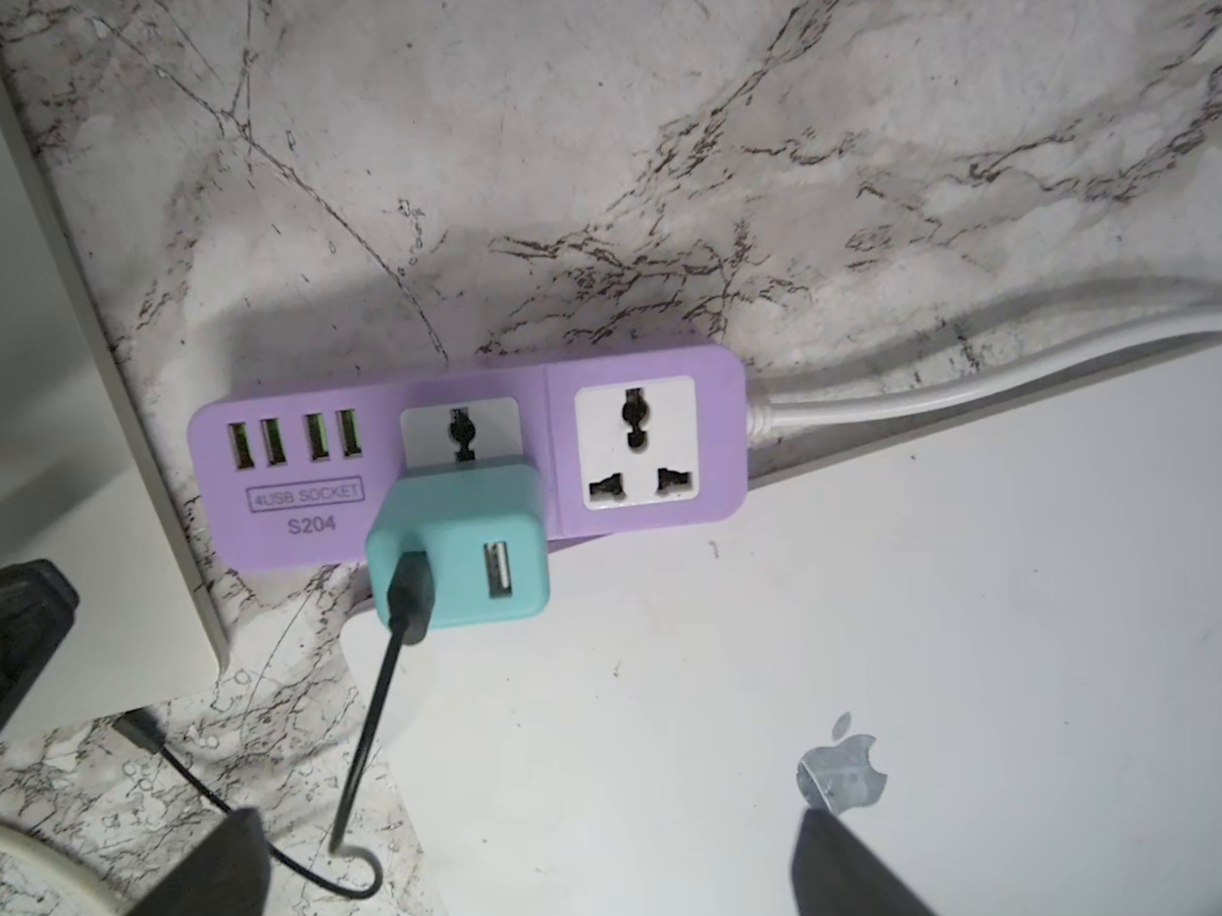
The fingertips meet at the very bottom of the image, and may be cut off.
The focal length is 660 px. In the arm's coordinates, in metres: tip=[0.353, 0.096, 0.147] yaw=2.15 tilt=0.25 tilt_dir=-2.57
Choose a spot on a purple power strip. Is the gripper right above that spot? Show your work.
Purple power strip: at (227, 512)
Going straight down, the gripper lands at: (541, 568)
Gap right in the image: about -0.091 m
Gap up in the image: about 0.021 m
Image right, in the arm's axes = (cos(yaw), sin(yaw)) = (cos(2.15), sin(2.15)) = (-0.547, 0.837)
Image up, in the arm's axes = (-sin(yaw), cos(yaw)) = (-0.837, -0.547)
Move = gap right * image right + gap up * image up = -0.091 * (-0.547, 0.837) + 0.021 * (-0.837, -0.547) = (0.032, -0.088) m
New position = tip + move = (0.353, 0.096) + (0.032, -0.088) = (0.385, 0.008) m
Distance to move = sqrt(0.032^2 + (-0.088)^2) = 0.094 m
Lined up (within 0.02 m)? 0.094 >= 0.02, so no
